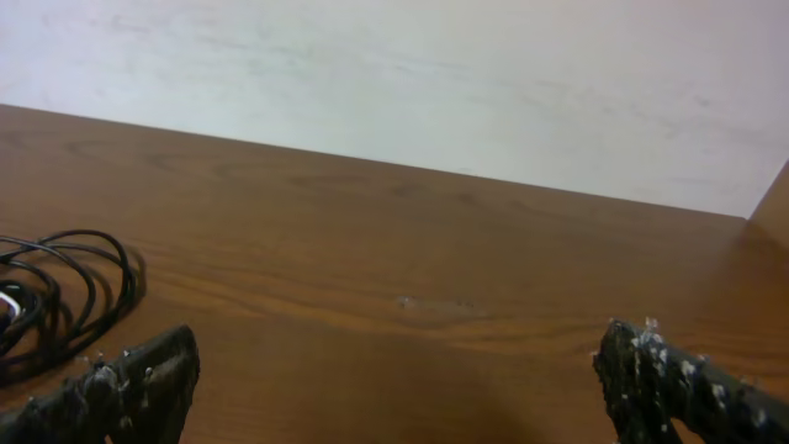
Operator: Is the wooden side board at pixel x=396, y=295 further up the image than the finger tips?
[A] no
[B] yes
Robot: [B] yes
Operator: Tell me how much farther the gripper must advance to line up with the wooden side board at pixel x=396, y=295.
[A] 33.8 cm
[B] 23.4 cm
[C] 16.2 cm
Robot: [B] 23.4 cm
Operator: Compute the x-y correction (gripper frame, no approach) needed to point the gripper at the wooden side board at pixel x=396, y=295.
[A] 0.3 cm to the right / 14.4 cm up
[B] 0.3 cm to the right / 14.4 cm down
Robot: [B] 0.3 cm to the right / 14.4 cm down
